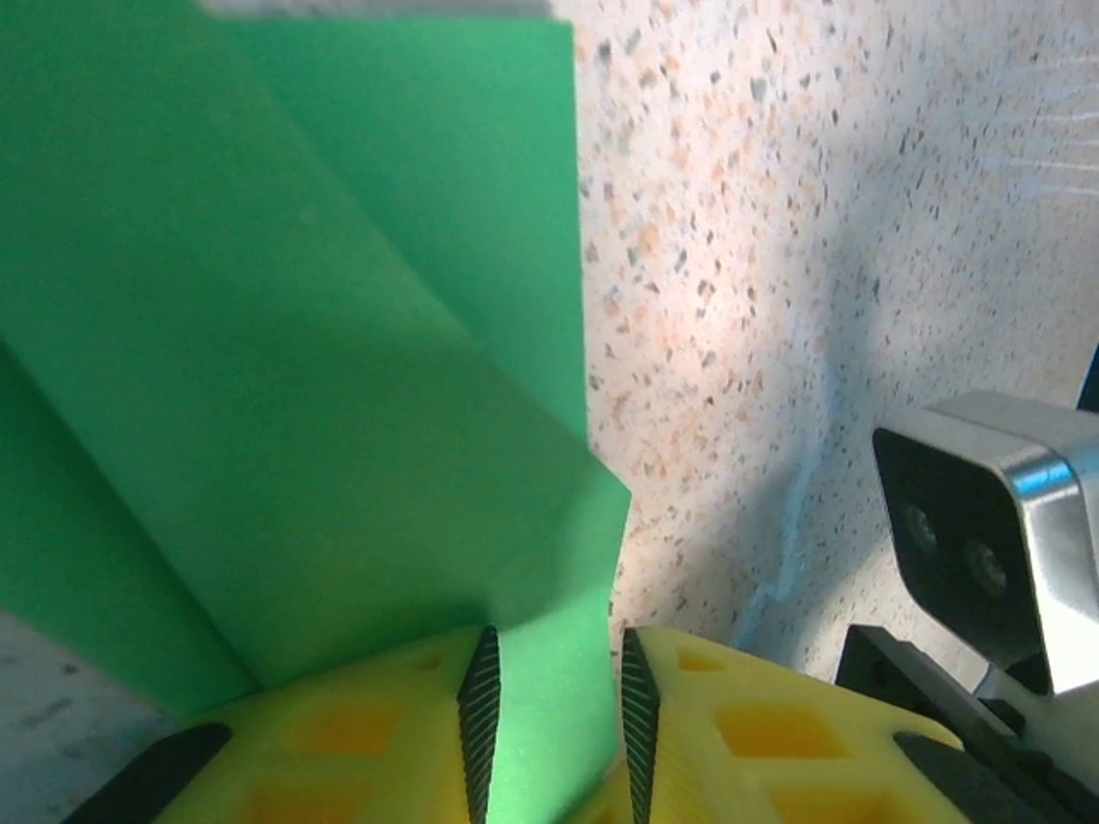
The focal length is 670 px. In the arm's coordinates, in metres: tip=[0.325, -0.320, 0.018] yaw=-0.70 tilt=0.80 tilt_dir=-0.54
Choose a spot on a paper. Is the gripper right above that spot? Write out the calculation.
Paper: pixel (309, 344)
Going straight down, the gripper lands at: (524, 633)
Offset right in the picture ≈ -0.026 m
Offset up in the picture ≈ 0.048 m
Picture right, in the arm's axes = (cos(yaw), sin(yaw)) = (cos(-0.70), sin(-0.70)) = (0.765, -0.644)
Picture up, in the arm's axes = (-sin(yaw), cos(yaw)) = (0.644, 0.765)
Move = offset right × picture right + offset up × picture up = -0.026 × (0.765, -0.644) + 0.048 × (0.644, 0.765) = (0.011, 0.053) m
Goal = tip + move = (0.325, -0.320) + (0.011, 0.053) = (0.336, -0.267) m
Length of the move = √(0.011² + 0.053²) = 0.054 m
Lined up (within 0.02 m)? 0.054 ≥ 0.02, so no
